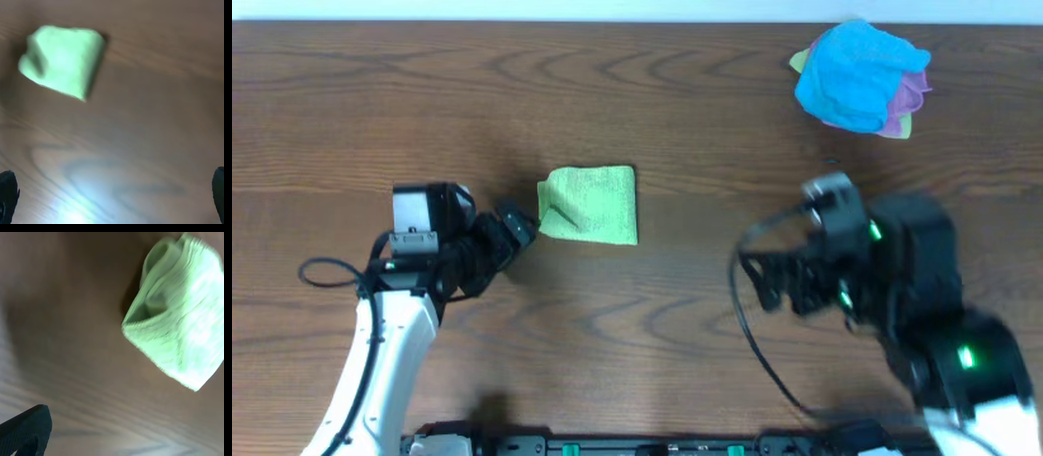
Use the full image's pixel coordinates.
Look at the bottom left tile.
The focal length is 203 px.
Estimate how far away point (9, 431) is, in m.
0.068
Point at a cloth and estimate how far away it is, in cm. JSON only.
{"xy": [189, 338], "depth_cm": 20.5}
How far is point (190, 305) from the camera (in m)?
0.193
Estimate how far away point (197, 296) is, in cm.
19.2
